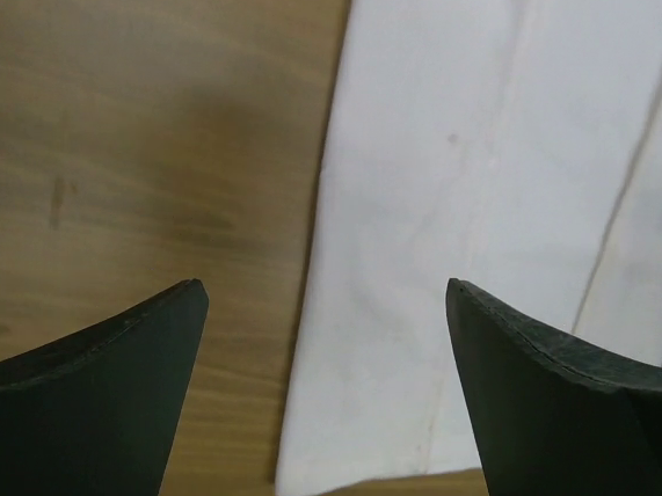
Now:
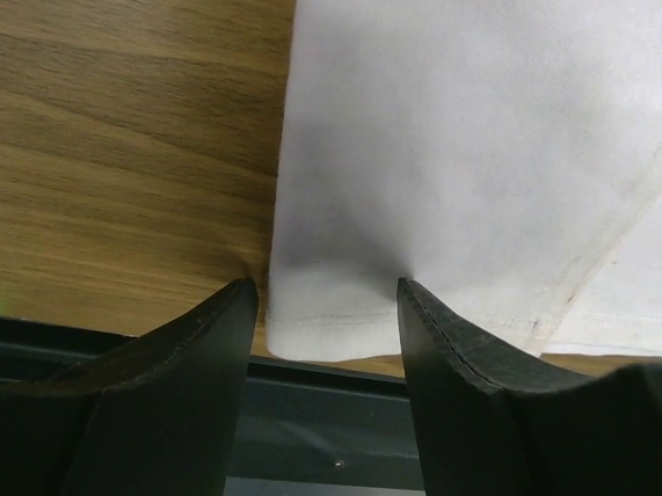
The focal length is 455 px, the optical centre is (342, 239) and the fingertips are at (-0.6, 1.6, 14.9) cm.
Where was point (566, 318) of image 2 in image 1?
[433, 441]
